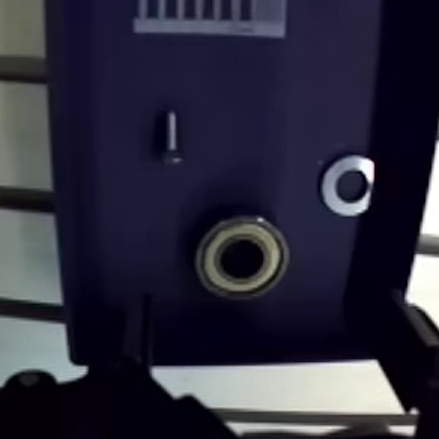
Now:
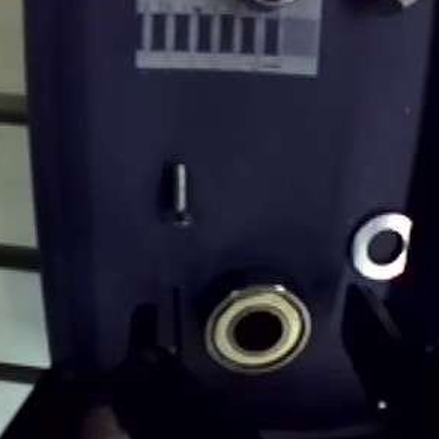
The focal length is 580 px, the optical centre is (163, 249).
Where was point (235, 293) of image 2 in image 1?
[221, 223]
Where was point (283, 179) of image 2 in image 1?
[259, 126]
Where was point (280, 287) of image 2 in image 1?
[260, 218]
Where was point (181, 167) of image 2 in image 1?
[171, 114]
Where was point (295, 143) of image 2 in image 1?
[268, 94]
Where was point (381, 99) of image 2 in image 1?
[340, 57]
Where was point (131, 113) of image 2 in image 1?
[130, 70]
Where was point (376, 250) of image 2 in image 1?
[343, 188]
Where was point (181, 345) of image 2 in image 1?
[175, 276]
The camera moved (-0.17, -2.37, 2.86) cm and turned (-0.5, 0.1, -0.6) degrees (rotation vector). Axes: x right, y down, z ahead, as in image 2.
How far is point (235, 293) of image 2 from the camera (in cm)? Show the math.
In image 1: (221, 223)
Lens distortion: small
Without the rotation = (221, 223) rotated by (0.5, -0.1, 0.6) degrees = (220, 219)
Shift in y = 219 - 293 = -74 px
Pixels from centre = 219 - 249 = -30 px
Depth = (focal length * move down - pixels from centre * move ahead) / shift = (580 * (-2.37) - (-30) * 2.86) / (-74) = (-1374.6 - (-85.8)) / (-74) = -1288.8 / (-74) = 17.4 cm
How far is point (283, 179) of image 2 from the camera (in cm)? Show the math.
In image 1: (259, 126)
Lens distortion: small
Without the rotation = (259, 126) rotated by (0.5, -0.1, 0.6) degrees = (259, 122)
Shift in y = 122 - 179 = -57 px
Pixels from centre = 122 - 249 = -127 px
Depth = (focal length * move down - pixels from centre * move ahead) / shift = (580 * (-2.37) - (-127) * 2.86) / (-57) = (-1374.6 - (-363.22)) / (-57) = -1011.38 / (-57) = 17.7 cm
